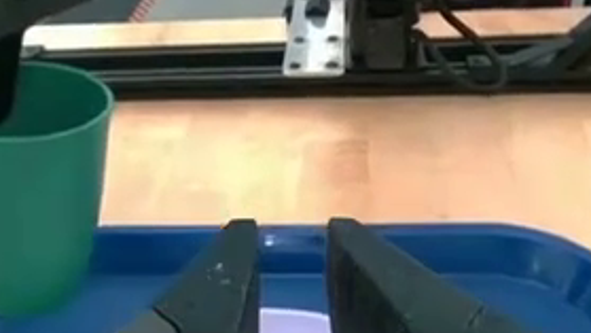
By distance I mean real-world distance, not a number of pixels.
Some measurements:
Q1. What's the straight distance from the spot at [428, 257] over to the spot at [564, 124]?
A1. 0.199 m

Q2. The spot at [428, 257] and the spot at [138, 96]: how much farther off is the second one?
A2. 0.191 m

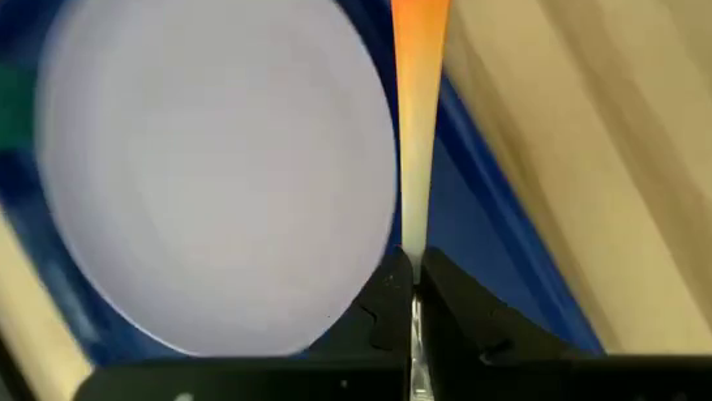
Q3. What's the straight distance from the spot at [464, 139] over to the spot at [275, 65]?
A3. 0.125 m

